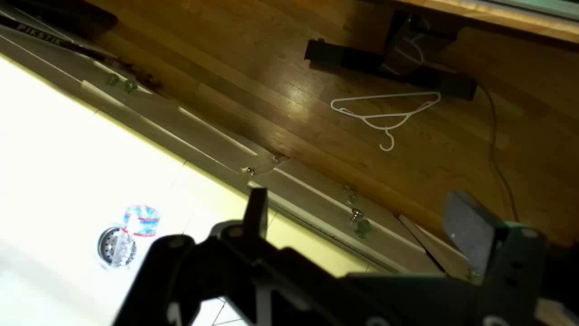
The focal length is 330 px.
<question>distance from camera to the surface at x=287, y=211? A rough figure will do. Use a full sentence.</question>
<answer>The surface at x=287, y=211 is at a depth of 58 centimetres.</answer>
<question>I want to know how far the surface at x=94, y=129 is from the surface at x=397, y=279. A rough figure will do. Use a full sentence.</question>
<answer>The surface at x=397, y=279 lies at a distance from the surface at x=94, y=129 of about 52 centimetres.</answer>
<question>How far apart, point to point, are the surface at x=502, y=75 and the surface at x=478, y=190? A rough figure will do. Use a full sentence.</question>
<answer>The segment joining the surface at x=502, y=75 and the surface at x=478, y=190 has a length of 46 centimetres.</answer>
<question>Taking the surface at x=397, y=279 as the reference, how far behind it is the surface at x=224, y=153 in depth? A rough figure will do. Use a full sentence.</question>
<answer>Depth-wise, the surface at x=224, y=153 exceeds the surface at x=397, y=279 by 70 centimetres.</answer>
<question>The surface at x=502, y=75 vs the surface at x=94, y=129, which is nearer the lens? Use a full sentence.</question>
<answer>In the comparison between the surface at x=502, y=75 and the surface at x=94, y=129, the closer to the camera is the surface at x=94, y=129.</answer>
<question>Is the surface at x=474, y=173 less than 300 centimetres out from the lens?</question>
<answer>yes</answer>
